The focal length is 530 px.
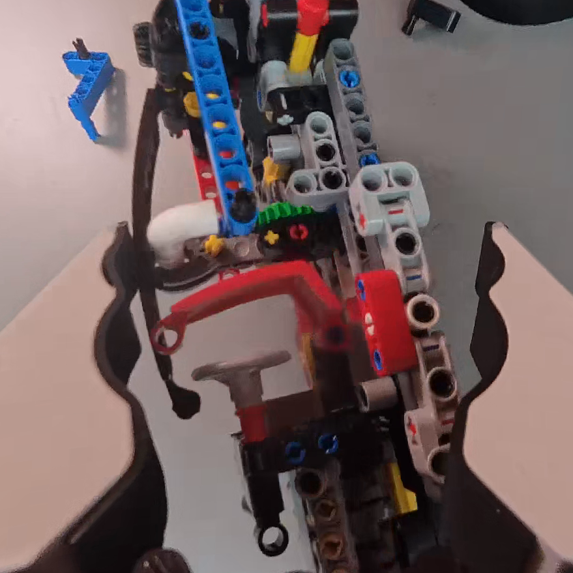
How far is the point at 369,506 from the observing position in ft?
0.396

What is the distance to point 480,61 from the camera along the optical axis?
9.03 inches

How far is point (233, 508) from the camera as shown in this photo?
21.4 cm

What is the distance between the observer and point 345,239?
13.5 centimetres

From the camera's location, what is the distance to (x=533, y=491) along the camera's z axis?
6.6cm

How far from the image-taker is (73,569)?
64mm
